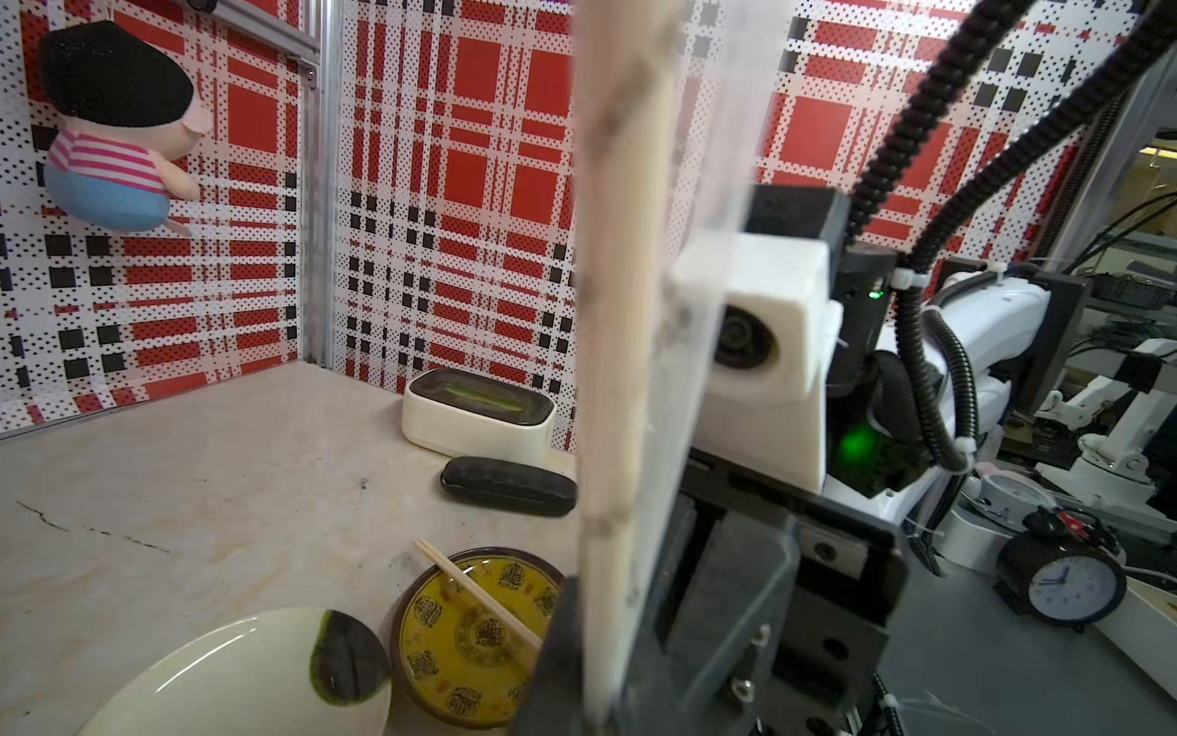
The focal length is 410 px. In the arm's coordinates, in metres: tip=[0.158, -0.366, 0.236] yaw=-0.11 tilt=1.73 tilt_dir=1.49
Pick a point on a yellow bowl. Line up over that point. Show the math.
Yellow bowl: pixel (445, 644)
Spot straight below the gripper: (595, 598)
Offset right in the image ≈ -0.064 m
Offset up in the image ≈ 0.166 m, ignoring height (the point only appears below the landing spot because of the viewpoint)
Image right, in the arm's axes = (cos(yaw), sin(yaw)) = (cos(-0.11), sin(-0.11)) = (0.994, -0.110)
Image up, in the arm's axes = (-sin(yaw), cos(yaw)) = (0.110, 0.994)
Move = offset right × image right + offset up × image up = -0.064 × (0.994, -0.110) + 0.166 × (0.110, 0.994) = (-0.045, 0.172) m
Target = tip + move = (0.158, -0.366) + (-0.045, 0.172) = (0.113, -0.194) m
Distance to move = √((-0.045)² + 0.172²) = 0.178 m
Lined up to begin with (within 0.02 m)? 0.178 ≥ 0.02, so no
